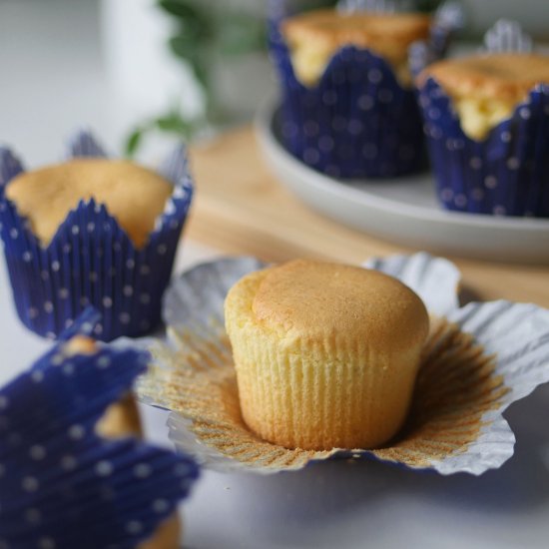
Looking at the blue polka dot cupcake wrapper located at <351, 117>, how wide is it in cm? 6.1 centimeters
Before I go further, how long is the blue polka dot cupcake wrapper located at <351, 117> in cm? 8.6 centimeters
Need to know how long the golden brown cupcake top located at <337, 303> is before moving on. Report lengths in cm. 5.6 centimeters
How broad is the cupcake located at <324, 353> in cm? 6.5 centimeters
